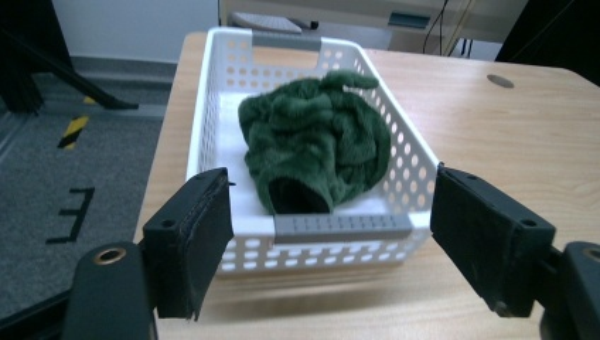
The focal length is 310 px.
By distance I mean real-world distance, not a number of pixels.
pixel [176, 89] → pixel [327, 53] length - 18.6 cm
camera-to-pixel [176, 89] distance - 36.7 cm
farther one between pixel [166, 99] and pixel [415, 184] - Pixel [166, 99]
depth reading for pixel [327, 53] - 36.3 cm
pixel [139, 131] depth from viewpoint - 118.1 cm
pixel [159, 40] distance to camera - 137.0 cm
